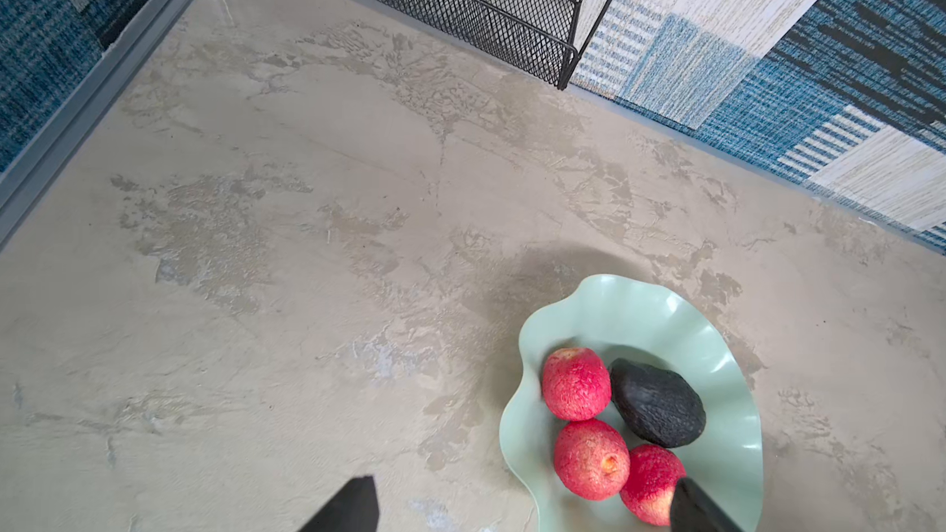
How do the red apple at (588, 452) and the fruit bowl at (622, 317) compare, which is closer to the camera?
the red apple
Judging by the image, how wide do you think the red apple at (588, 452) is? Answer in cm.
5.6 cm
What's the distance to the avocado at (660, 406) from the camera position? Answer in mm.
312 mm
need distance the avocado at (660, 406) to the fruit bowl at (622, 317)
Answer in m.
0.078 m
